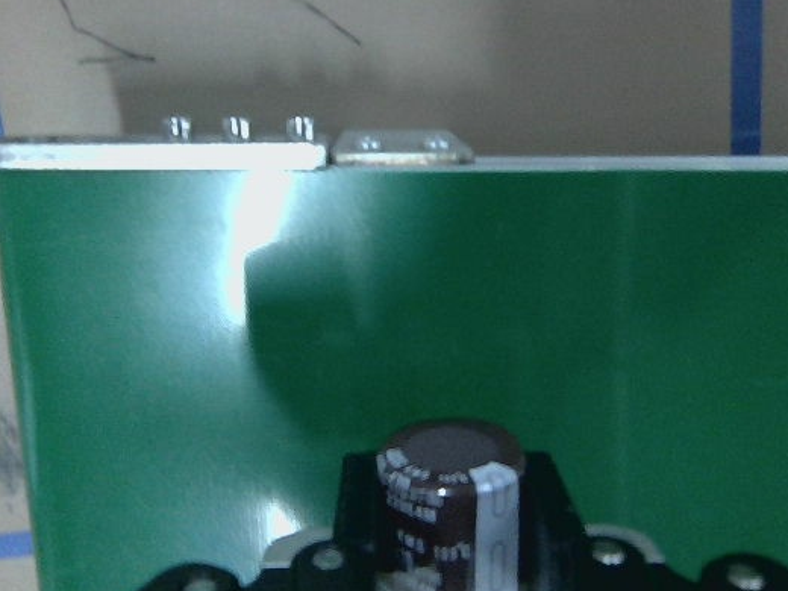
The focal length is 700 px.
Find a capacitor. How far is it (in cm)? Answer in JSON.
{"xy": [452, 473], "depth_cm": 13.9}
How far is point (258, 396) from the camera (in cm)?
17.1
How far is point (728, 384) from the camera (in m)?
0.172
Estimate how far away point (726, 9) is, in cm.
22.1
